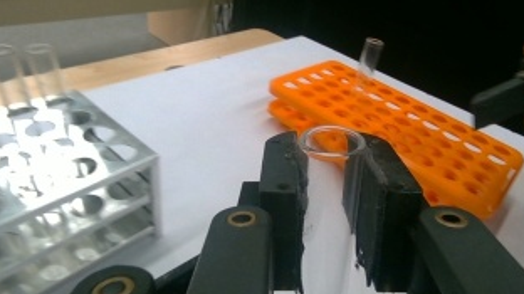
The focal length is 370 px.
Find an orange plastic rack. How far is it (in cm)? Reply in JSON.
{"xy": [464, 165], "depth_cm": 32.2}
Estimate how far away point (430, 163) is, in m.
0.318
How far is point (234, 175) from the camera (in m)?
0.333
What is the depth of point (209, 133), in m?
0.376
